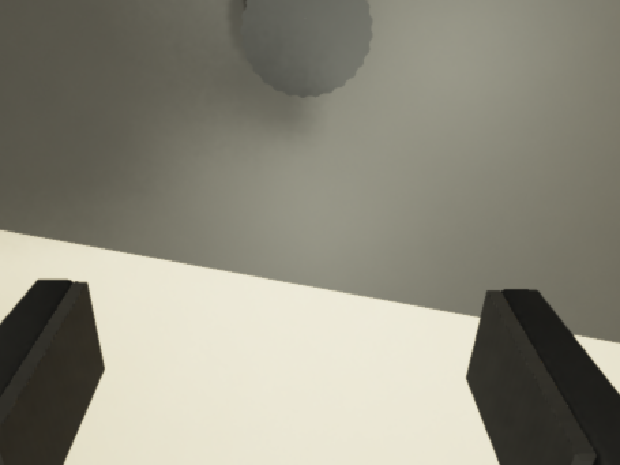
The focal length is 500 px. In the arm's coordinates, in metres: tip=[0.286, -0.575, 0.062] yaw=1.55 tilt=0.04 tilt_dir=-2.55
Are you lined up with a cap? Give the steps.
Cap: at (307, 29)
Going straight down, the gripper lands at: (295, 132)
Error right in the picture ≈ 0.002 m
Error up in the picture ≈ 0.037 m
Picture right, in the arm's axes = (cos(yaw), sin(yaw)) = (cos(1.55), sin(1.55)) = (0.021, 1.000)
Picture up, in the arm's axes = (-sin(yaw), cos(yaw)) = (-1.000, 0.021)
Move = error right × picture right + error up × picture up = 0.002 × (0.021, 1.000) + 0.037 × (-1.000, 0.021) = (-0.037, 0.003) m
Target = tip + move = (0.286, -0.575) + (-0.037, 0.003) = (0.249, -0.572) m
Length of the move = √((-0.037)² + 0.003²) = 0.037 m
Lined up (within 0.02 m)? 0.037 ≥ 0.02, so no
